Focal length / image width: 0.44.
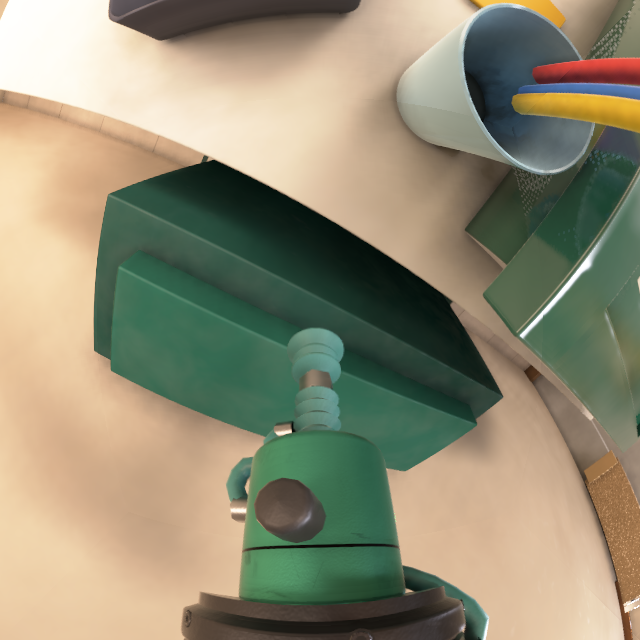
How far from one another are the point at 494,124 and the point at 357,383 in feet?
0.672

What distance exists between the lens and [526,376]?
1.466m

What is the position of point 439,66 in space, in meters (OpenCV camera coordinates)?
(0.043, -0.091, 0.067)

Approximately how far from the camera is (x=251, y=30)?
0.336ft

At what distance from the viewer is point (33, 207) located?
31.1 cm

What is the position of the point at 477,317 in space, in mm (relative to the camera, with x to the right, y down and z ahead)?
(141, -2, 227)

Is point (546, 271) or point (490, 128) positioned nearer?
point (546, 271)

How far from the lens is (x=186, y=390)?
22.2cm

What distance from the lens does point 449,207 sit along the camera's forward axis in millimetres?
172

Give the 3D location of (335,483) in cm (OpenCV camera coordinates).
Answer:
(0.3, 3.6, 5.5)

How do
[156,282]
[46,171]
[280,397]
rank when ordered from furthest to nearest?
[46,171], [280,397], [156,282]

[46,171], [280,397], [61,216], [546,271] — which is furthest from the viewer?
[46,171]

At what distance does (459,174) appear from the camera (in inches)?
6.21

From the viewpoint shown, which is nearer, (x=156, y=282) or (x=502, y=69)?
(x=502, y=69)

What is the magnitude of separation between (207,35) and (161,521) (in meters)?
0.373

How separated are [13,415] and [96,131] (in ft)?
3.850

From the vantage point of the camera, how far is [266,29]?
0.338 feet

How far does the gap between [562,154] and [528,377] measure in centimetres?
192.1

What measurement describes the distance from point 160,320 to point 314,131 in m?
0.161

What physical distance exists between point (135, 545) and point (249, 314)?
22.9 centimetres

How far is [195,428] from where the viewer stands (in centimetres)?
27.5

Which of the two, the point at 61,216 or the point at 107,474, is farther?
the point at 61,216

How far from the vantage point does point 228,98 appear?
13.0 centimetres
